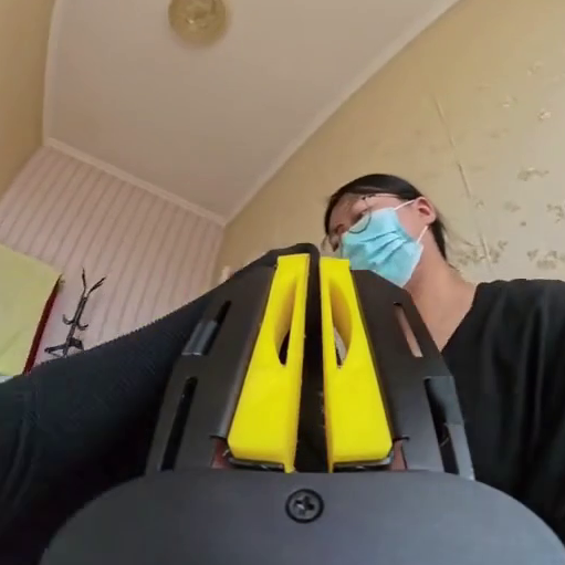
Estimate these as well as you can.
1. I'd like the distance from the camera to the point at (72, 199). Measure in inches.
Relative to the camera, the point at (72, 199) sits at a depth of 108.8in.
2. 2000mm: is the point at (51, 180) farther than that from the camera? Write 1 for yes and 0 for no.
1
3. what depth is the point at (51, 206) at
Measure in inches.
The depth of the point at (51, 206) is 103.5in.
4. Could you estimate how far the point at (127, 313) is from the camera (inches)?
In camera coordinates, the point at (127, 313) has a depth of 109.2in.
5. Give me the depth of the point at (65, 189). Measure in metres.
Measured from the camera, the point at (65, 189) is 2.750m away.
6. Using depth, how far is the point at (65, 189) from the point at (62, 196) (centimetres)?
The distance from the point at (65, 189) to the point at (62, 196) is 8.6cm.
